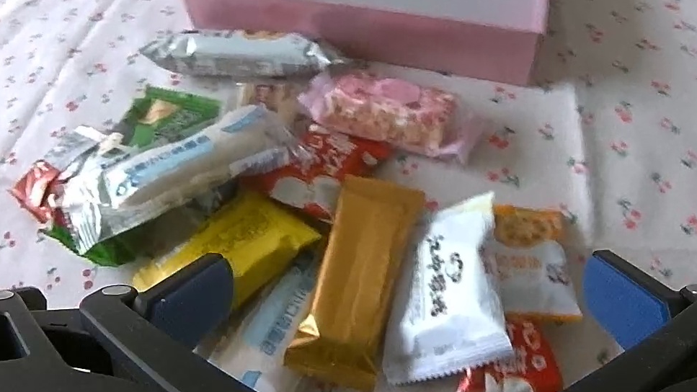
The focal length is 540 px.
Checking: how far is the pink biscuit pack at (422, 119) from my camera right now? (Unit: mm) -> 291 millimeters or so.
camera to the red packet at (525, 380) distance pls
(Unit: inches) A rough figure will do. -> It's 8 inches away.
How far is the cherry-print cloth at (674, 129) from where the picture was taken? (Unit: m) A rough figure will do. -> It's roughly 0.31 meters from the lens.
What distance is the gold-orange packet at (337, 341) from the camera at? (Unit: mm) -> The camera is 212 millimeters from the gold-orange packet at (337, 341).
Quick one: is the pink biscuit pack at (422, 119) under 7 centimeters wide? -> yes
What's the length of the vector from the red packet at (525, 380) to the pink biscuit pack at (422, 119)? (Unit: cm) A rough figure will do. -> I get 15 centimeters.
